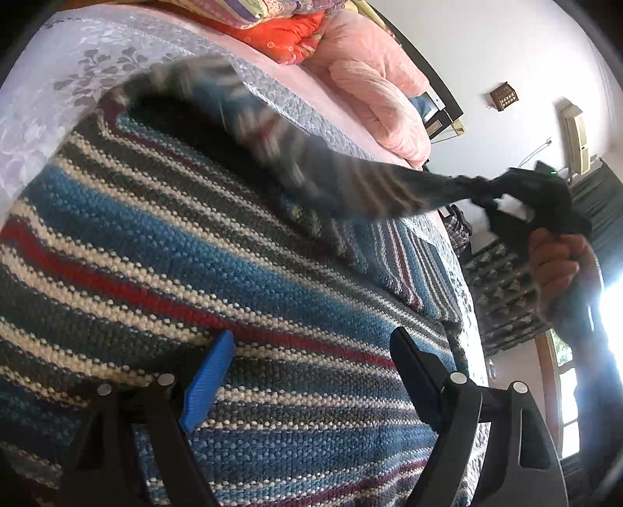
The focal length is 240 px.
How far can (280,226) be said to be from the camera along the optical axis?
170 millimetres

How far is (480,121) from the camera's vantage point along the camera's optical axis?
4.223 feet

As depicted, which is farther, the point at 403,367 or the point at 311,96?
the point at 311,96

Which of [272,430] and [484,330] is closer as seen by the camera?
[272,430]

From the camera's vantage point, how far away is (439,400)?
63 mm

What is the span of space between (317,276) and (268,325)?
5.9 cm

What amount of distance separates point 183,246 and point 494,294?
2572 mm

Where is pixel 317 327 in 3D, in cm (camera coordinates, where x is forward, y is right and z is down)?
(15.1, 0.4, 4.0)

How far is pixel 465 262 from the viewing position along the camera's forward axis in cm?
222.9

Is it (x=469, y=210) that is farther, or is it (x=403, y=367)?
(x=469, y=210)

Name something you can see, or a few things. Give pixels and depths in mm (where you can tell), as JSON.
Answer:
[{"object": "pink quilt", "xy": [373, 78], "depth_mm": 592}, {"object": "bright window", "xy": [568, 390]}, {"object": "knitted sweater", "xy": [194, 254], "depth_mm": 115}]

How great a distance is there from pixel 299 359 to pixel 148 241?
0.104 m

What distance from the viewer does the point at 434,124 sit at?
4.456 feet

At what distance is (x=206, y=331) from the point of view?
0.339 ft

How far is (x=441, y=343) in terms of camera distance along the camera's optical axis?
284mm

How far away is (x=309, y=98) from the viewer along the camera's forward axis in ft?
1.421

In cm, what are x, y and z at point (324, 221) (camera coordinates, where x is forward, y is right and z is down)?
(20.1, 1.1, -3.7)

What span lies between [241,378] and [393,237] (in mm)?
266
